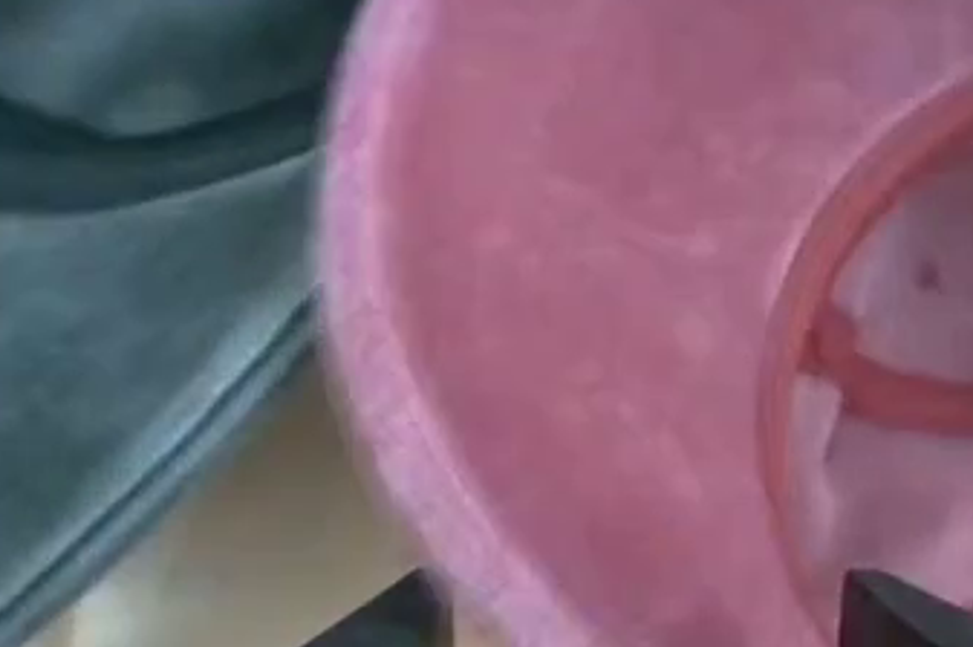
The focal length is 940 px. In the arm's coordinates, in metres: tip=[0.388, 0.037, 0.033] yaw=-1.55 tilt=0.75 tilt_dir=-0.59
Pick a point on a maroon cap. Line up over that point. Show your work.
Maroon cap: pixel (835, 200)
Spot straight below the gripper: (650, 597)
Offset right in the picture ≈ 0.038 m
Offset up in the picture ≈ 0.062 m
Picture right, in the arm's axes = (cos(yaw), sin(yaw)) = (cos(-1.55), sin(-1.55)) = (0.021, -1.000)
Picture up, in the arm's axes = (-sin(yaw), cos(yaw)) = (1.000, 0.021)
Move = offset right · picture right + offset up · picture up = 0.038 · (0.021, -1.000) + 0.062 · (1.000, 0.021) = (0.063, -0.037) m
Target = tip + move = (0.388, 0.037) + (0.063, -0.037) = (0.451, 0.000) m
Distance to move = √(0.063² + (-0.037)²) = 0.073 m
Lined up before the move (within 0.02 m)? 0.073 ≥ 0.02, so no
